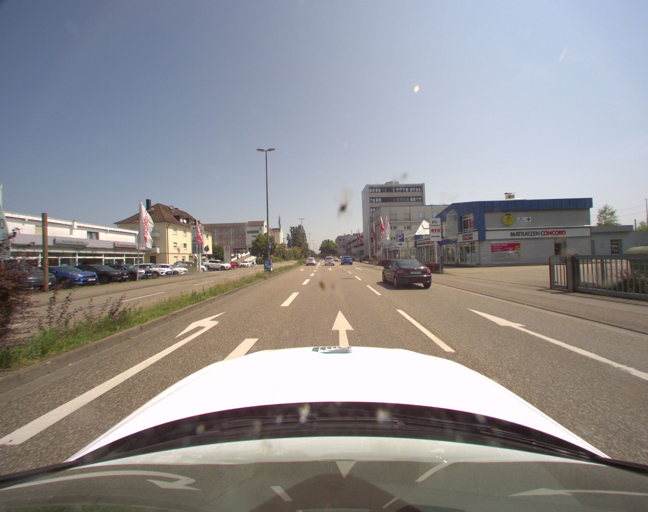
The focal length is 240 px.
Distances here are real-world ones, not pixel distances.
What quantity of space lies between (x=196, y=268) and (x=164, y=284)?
12.3 metres

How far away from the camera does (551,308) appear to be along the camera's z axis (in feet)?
21.3

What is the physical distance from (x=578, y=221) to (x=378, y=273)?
22.3m

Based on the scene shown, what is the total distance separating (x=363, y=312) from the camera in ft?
21.7

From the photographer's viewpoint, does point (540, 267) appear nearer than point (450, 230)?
Yes

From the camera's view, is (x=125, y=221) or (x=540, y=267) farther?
(x=125, y=221)

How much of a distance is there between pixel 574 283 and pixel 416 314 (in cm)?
652

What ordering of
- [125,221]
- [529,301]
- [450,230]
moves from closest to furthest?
[529,301]
[450,230]
[125,221]

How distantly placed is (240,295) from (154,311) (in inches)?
150

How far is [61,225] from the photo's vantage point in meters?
27.9

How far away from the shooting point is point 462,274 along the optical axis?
52.2ft

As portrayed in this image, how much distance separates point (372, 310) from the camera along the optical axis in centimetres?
685

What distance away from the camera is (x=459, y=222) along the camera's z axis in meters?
27.9

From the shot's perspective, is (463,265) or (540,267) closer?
(540,267)

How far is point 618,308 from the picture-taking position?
6.02 meters

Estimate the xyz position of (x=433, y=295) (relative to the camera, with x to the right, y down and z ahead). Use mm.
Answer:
(3970, 1531, 9179)

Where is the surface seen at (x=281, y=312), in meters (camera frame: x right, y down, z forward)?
(-1.32, 1.60, 6.79)

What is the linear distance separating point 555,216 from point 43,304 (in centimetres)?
3513

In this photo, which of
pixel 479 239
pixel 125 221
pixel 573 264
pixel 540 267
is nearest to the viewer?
pixel 573 264

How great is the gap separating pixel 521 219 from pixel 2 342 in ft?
107

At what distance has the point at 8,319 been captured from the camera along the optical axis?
3.10m

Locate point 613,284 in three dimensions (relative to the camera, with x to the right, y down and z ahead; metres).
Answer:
(8.89, 0.91, 7.56)

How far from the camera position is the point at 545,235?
2471 centimetres
